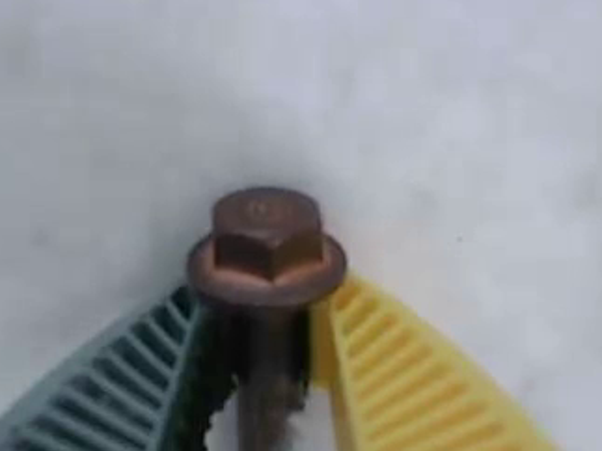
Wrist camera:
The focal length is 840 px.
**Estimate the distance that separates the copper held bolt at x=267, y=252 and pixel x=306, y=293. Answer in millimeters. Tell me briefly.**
distance from the copper held bolt at x=267, y=252 to pixel x=306, y=293 is roughly 8 mm

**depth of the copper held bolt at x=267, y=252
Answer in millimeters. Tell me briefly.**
The copper held bolt at x=267, y=252 is at a depth of 109 mm.

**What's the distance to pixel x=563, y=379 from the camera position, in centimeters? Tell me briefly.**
The distance from the camera to pixel x=563, y=379 is 14 cm.

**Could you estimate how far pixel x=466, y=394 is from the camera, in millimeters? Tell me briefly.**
Measured from the camera, pixel x=466, y=394 is 98 mm away.

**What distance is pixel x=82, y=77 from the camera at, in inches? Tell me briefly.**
The estimated depth of pixel x=82, y=77 from the camera is 5 in.

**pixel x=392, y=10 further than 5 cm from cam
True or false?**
true

